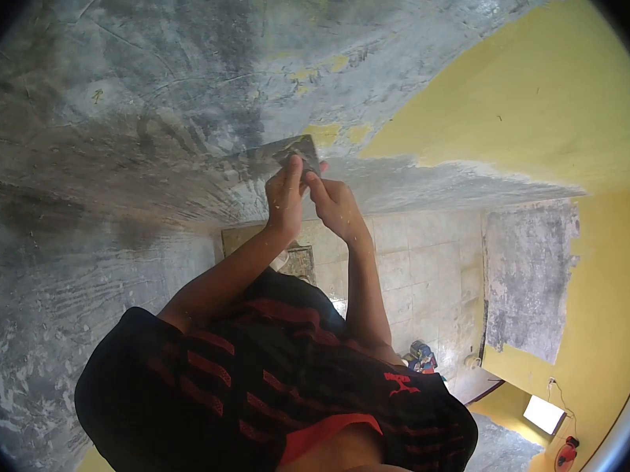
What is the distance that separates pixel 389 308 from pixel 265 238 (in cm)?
233.3

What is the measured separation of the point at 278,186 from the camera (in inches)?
15.31

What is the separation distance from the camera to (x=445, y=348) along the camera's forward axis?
2494mm

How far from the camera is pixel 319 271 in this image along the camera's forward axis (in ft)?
7.56

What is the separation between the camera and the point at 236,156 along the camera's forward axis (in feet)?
1.37

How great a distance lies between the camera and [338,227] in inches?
15.55

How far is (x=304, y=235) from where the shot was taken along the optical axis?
7.153ft

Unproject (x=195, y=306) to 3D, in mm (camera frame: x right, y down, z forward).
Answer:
(-196, 115, 352)

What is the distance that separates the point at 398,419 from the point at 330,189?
0.34m

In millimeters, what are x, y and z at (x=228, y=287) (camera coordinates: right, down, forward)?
(-139, 83, 367)

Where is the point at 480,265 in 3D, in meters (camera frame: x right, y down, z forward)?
(2.158, 0.361, 2.604)

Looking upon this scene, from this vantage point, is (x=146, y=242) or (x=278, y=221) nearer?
(x=278, y=221)

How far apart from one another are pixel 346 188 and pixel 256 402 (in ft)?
1.13

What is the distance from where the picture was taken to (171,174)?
0.44 metres

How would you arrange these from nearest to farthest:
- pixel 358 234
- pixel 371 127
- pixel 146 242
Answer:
pixel 371 127 < pixel 358 234 < pixel 146 242

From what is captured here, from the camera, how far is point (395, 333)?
246.1 centimetres

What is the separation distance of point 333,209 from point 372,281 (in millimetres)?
143

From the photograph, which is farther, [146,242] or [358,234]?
[146,242]

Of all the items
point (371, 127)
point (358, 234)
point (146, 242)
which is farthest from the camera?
point (146, 242)

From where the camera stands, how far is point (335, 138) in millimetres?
389

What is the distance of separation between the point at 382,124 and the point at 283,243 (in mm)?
251

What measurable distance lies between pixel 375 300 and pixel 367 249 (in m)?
0.10
